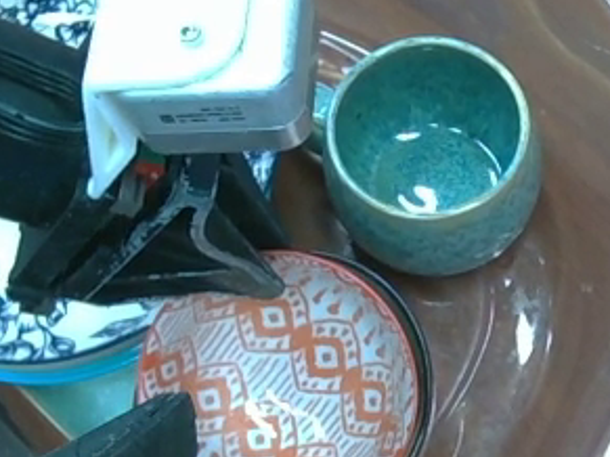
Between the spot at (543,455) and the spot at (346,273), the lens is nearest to the spot at (346,273).
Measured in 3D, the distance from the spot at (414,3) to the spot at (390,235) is 135 millimeters.
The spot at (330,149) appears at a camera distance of 378 millimeters.
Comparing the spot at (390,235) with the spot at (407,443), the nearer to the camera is the spot at (407,443).
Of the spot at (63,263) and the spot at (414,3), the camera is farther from the spot at (414,3).
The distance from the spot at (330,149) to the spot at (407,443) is 135 millimeters.
